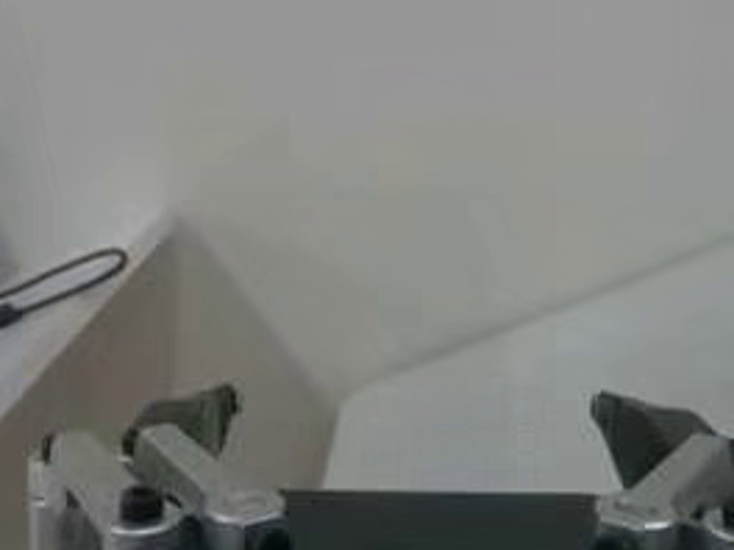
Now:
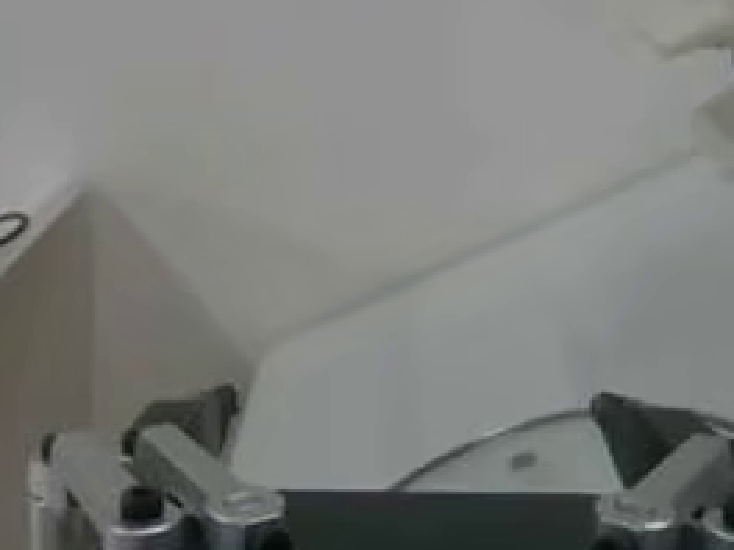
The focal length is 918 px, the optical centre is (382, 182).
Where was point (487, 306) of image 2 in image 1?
[582, 362]
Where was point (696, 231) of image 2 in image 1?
out of view
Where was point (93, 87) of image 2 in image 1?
[189, 124]
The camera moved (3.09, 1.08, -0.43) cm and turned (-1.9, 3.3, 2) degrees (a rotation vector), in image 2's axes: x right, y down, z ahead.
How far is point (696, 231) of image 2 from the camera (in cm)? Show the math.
In image 1: out of view, so can't triangulate
Depth by eye ≈ 61.2 cm
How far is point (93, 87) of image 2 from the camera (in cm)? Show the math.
In image 1: (189, 124)
Lens distortion: small
Corrected for the turn = (189, 124) rotated by (1.9, -3.3, -2) degrees = (130, 100)
Disparity in x = 130 - 93 = 37 px
Pixels from centre = 130 - 382 = -252 px
Depth = (focal length * move right - pixels from centre * move ahead) / disparity = (918 * 3.09 - (-252) * (-0.43)) / 37 = (2836.62 - 108.36) / 37 = 2728.26 / 37 = 73.7 cm
